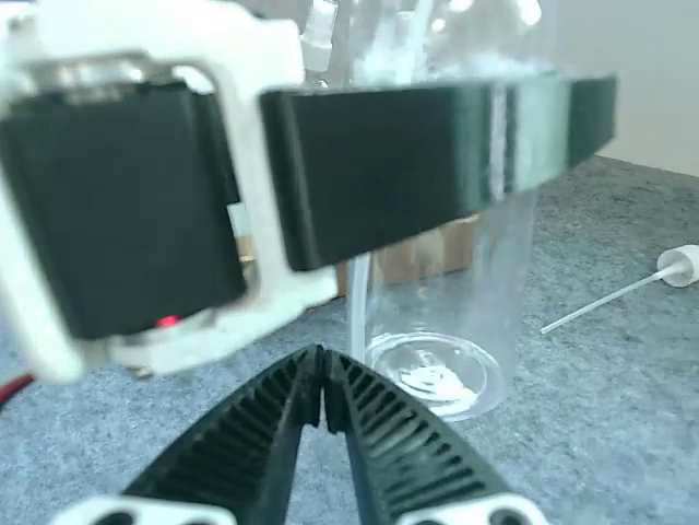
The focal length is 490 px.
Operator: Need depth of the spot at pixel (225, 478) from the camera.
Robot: Somewhere near 0.082 m.
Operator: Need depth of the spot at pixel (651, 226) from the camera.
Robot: Somewhere near 0.346 m.
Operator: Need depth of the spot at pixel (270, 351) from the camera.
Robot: Somewhere near 0.274 m.
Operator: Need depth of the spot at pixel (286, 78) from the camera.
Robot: Somewhere near 0.063 m.
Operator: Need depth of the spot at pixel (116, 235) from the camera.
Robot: Somewhere near 0.061 m.
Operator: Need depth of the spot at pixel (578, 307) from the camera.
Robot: Somewhere near 0.288 m.
